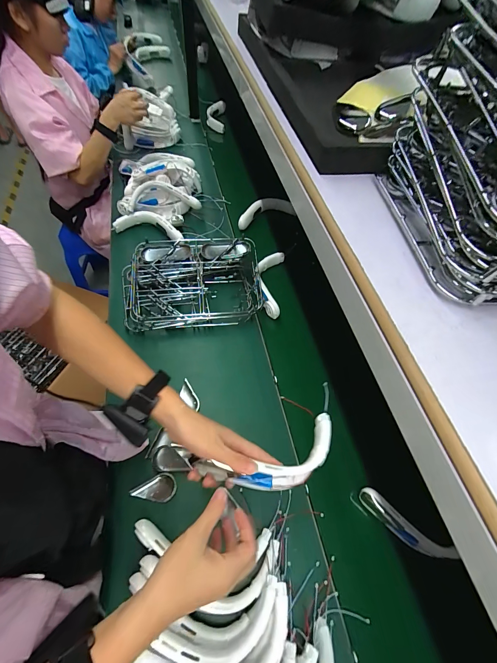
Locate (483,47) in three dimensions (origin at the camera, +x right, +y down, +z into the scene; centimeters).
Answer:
(20.2, -24.4, 25.3)

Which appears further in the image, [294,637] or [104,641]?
[294,637]

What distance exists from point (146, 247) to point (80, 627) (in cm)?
72.9

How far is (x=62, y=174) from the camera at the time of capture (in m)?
0.933

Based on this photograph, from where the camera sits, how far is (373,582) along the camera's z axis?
1.851 ft

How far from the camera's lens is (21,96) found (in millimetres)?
820

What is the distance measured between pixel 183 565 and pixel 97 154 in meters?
1.111

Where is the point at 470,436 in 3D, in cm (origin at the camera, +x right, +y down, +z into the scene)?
(16.1, 7.6, 21.3)

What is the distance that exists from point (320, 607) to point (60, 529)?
1.474 feet

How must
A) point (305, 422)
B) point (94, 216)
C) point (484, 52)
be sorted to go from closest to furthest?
1. point (484, 52)
2. point (305, 422)
3. point (94, 216)

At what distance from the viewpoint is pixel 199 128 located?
1300 millimetres

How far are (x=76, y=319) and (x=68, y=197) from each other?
104.0 cm

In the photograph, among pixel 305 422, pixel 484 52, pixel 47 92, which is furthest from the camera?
pixel 47 92

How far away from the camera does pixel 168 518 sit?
0.539 meters

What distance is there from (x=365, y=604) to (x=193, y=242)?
2.886 feet

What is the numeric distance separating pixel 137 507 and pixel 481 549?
0.596 m

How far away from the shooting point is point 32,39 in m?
0.805

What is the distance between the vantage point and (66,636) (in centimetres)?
30.3

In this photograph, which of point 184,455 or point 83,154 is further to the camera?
point 83,154

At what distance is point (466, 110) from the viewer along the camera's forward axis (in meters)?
0.282

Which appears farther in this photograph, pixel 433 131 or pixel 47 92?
pixel 47 92

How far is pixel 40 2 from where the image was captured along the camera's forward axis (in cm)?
75.7

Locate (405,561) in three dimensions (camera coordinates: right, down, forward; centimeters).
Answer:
(30.0, 44.1, 56.5)
